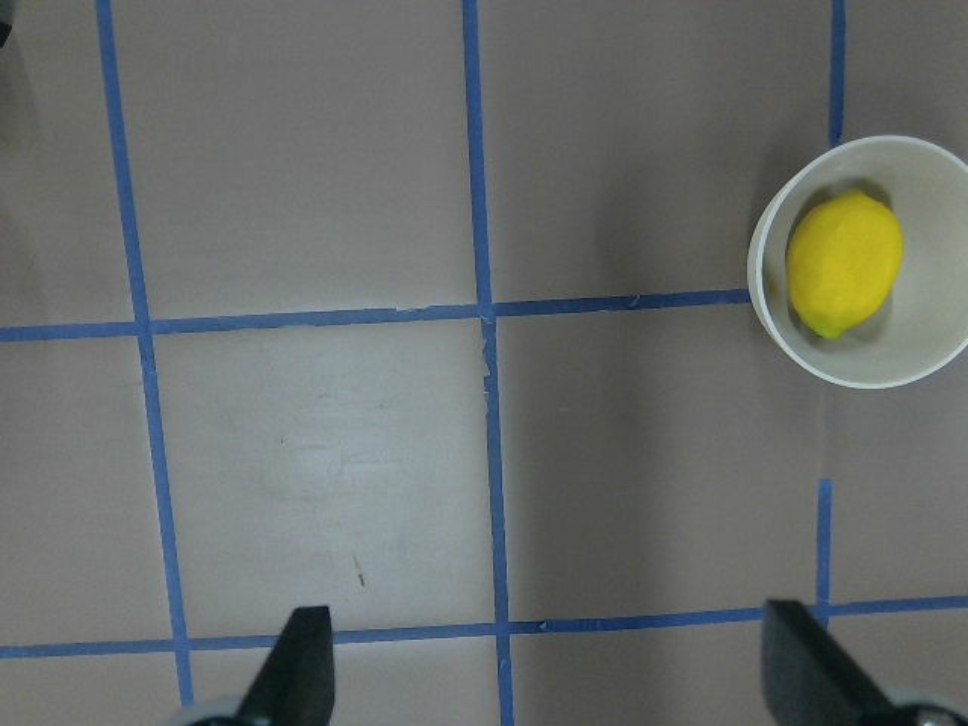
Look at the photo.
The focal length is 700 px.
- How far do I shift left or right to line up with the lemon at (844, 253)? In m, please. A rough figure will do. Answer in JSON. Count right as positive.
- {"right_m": 0.20}
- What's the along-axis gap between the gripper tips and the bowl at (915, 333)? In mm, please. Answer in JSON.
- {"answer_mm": 303}
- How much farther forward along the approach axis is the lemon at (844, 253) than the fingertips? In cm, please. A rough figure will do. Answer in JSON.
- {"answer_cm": 28}
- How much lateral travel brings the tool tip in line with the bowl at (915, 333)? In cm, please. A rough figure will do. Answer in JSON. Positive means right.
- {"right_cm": 26}
